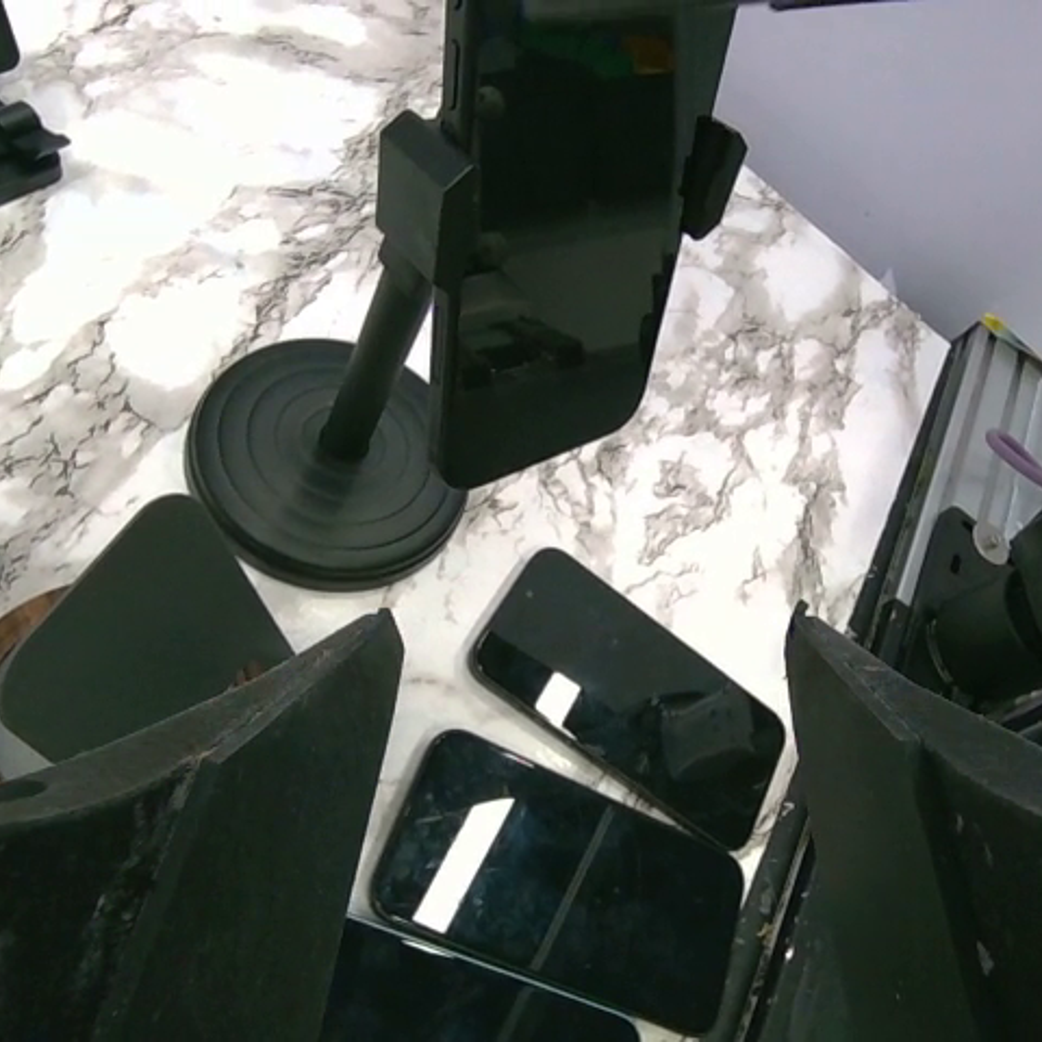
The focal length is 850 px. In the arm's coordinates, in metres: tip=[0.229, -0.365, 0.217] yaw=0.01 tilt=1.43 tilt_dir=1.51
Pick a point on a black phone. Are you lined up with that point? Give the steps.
Black phone: pixel (556, 239)
Going straight down, the gripper lands at: (357, 835)
Offset right in the image ~ -0.014 m (measured parallel to the ground, though from here the point appears right of the landing spot)
Offset up in the image ~ 0.087 m
Image right, in the arm's axes = (cos(yaw), sin(yaw)) = (cos(0.01), sin(0.01)) = (1.000, 0.010)
Image up, in the arm's axes = (-sin(yaw), cos(yaw)) = (-0.010, 1.000)
Move = offset right * image right + offset up * image up = -0.014 * (1.000, 0.010) + 0.087 * (-0.010, 1.000) = (-0.015, 0.087) m
New position = tip + move = (0.229, -0.365) + (-0.015, 0.087) = (0.214, -0.278) m
Distance to move = sqrt((-0.015)**2 + 0.087**2) = 0.088 m
Lined up (within 0.02 m)? 0.088 >= 0.02, so no
